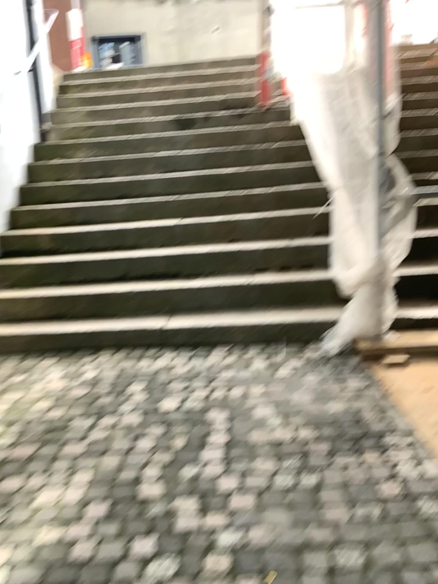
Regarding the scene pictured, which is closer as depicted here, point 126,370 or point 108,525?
point 108,525

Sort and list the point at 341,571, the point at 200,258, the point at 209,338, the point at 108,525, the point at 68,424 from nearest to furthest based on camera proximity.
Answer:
1. the point at 341,571
2. the point at 108,525
3. the point at 68,424
4. the point at 209,338
5. the point at 200,258

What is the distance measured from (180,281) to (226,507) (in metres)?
2.11

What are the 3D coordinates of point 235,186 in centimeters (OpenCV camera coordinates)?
(13, -84, 492)

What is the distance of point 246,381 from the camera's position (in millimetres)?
3023

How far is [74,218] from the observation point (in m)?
4.64

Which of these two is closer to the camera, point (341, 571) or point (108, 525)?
point (341, 571)

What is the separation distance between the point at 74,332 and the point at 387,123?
82.8 inches

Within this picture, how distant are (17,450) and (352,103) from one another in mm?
3003

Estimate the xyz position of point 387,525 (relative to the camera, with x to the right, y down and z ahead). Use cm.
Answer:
(55, 76, 199)

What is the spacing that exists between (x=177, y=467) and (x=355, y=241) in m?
1.63

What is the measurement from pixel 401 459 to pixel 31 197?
364 cm

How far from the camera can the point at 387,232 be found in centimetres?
339

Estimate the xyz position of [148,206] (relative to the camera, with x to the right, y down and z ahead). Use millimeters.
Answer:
(-545, -663, 4761)

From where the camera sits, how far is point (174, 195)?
489cm

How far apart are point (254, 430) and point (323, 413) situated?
0.32m

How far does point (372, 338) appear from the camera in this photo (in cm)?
327

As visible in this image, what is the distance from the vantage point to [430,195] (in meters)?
4.42

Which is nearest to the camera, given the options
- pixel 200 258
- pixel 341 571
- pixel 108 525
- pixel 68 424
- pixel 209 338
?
pixel 341 571

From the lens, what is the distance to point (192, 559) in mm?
1902

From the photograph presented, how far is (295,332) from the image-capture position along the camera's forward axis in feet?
11.5

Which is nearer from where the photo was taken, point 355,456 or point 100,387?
point 355,456

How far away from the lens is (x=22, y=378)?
321cm
